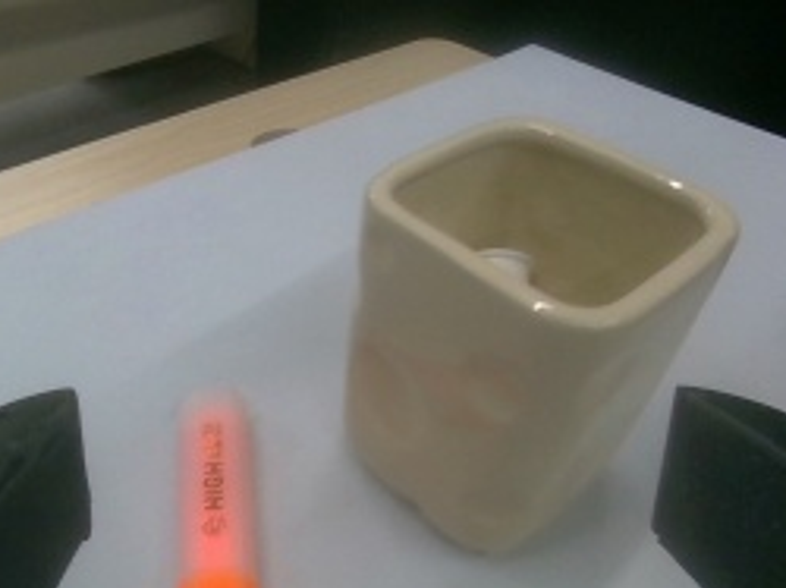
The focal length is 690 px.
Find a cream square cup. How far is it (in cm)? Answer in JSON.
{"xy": [523, 322], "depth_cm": 15.6}
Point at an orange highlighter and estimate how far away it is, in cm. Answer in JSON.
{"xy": [218, 554], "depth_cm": 21.0}
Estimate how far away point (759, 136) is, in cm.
45.6
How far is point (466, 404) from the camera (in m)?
0.182
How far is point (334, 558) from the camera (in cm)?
22.5
